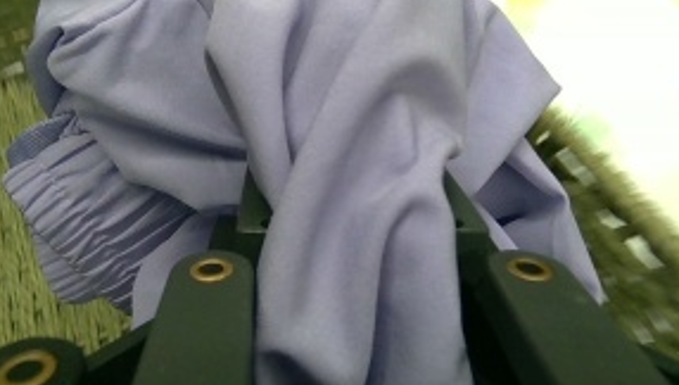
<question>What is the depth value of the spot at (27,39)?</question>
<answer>28.2 centimeters</answer>
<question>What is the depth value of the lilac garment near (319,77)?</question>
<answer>8.8 centimeters</answer>
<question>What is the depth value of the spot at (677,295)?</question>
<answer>12.9 centimeters</answer>
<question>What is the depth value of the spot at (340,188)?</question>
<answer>8.1 centimeters</answer>
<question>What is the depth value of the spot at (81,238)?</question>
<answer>11.8 centimeters</answer>
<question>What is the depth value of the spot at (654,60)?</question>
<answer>32.1 centimeters</answer>
